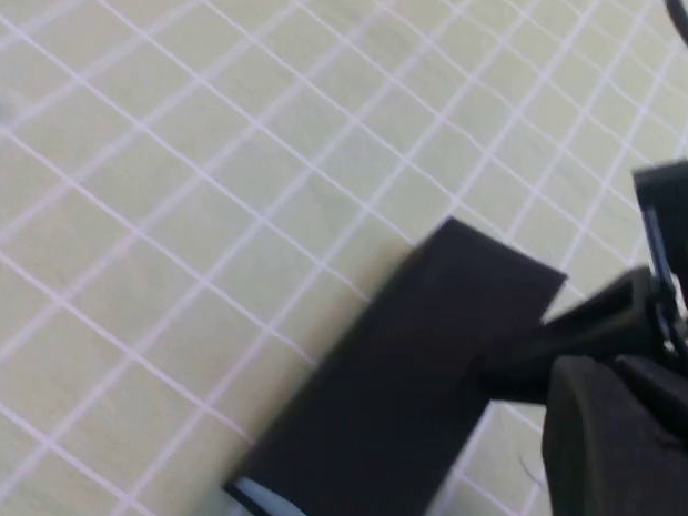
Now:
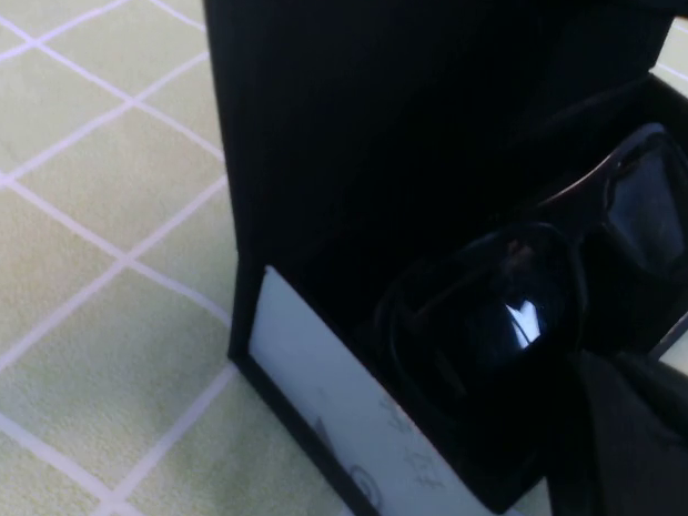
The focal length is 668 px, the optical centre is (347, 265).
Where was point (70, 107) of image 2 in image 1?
[50, 218]
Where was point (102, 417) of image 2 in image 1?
[81, 445]
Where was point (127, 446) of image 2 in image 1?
[95, 462]
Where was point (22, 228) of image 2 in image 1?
[27, 321]
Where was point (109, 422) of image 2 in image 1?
[85, 448]
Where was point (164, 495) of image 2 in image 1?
[115, 488]
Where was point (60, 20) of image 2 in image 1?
[37, 132]
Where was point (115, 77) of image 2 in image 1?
[79, 188]
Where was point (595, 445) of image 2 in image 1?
on the gripper
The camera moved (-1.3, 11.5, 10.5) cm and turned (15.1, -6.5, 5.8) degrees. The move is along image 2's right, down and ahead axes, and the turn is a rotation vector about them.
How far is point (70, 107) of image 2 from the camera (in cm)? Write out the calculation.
Match in image 1: (50, 218)
Lens distortion: small
Corrected for the turn = (50, 218) rotated by (-15.1, 6.5, -5.8) degrees = (137, 420)
Disparity in y = 420 − 107 = 313 px
Pixels from centre = 420 − 265 = 155 px
Depth = (focal length × move down − pixels from centre × move ahead) ÷ disparity = (668 × 11.5 − 155 × 10.5) ÷ 313 = (7682 − 1627.5) ÷ 313 = 6054.5 ÷ 313 = 19.3 cm
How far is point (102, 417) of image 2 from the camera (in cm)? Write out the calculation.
Match in image 1: (81, 445)
Lens distortion: small
Corrected for the turn = (81, 445) rotated by (-15.1, 6.5, -5.8) degrees = (170, 667)
Disparity in y = 667 − 417 = 250 px
Pixels from centre = 667 − 265 = 402 px
Depth = (focal length × move down − pixels from centre × move ahead) ÷ disparity = (668 × 11.5 − 402 × 10.5) ÷ 250 = (7682 − 4221) ÷ 250 = 3461 ÷ 250 = 13.8 cm
